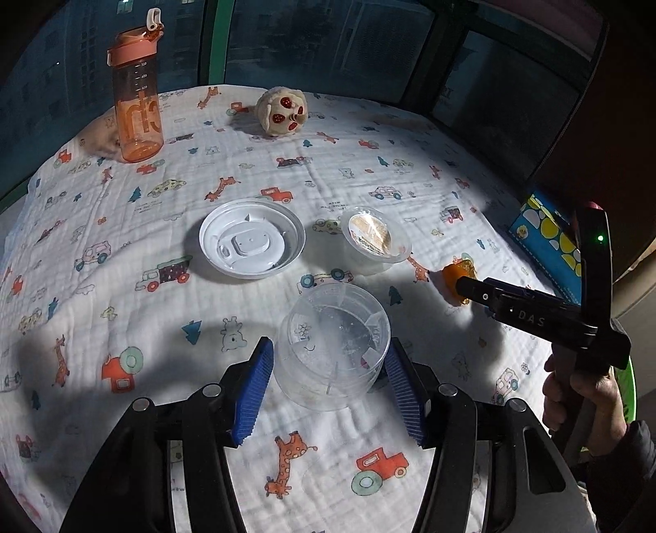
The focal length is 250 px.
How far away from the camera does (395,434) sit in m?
0.16

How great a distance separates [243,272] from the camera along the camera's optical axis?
18.9cm

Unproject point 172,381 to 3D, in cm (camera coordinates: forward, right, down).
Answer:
(14.4, -11.0, 7.2)

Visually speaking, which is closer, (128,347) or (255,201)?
(128,347)

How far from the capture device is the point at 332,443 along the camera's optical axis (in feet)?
0.48

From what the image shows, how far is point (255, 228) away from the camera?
23.6 centimetres

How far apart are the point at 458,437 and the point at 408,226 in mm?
275

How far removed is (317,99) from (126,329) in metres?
0.58

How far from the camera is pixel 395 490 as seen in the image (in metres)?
0.13

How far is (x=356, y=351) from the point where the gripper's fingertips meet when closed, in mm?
29

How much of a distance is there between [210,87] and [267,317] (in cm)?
43.5

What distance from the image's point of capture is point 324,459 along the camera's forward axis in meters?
0.14

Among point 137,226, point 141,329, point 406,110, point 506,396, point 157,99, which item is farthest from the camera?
point 406,110

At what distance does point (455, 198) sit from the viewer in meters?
0.37

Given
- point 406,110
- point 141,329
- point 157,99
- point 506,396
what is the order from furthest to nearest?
point 406,110, point 157,99, point 506,396, point 141,329

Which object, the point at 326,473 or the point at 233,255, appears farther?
the point at 233,255

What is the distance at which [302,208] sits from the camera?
0.27 metres

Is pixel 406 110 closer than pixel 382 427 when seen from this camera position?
No

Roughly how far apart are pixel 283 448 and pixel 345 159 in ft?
1.23

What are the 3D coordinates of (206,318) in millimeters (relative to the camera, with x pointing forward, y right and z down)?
(178, -94, 30)

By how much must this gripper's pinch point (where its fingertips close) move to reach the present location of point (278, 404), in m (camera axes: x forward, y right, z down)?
(0.024, -0.033, 0.051)

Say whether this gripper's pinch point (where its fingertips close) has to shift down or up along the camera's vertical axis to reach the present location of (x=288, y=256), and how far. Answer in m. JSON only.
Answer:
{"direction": "up", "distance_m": 0.055}

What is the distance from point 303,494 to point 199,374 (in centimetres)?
10.9

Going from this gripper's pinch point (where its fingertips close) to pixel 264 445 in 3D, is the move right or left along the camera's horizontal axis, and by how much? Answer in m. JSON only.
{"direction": "left", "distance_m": 0.041}

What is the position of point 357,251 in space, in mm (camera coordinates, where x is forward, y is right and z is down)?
(208, 25, -22)

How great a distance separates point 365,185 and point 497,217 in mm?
272

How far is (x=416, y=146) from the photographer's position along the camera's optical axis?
0.47m
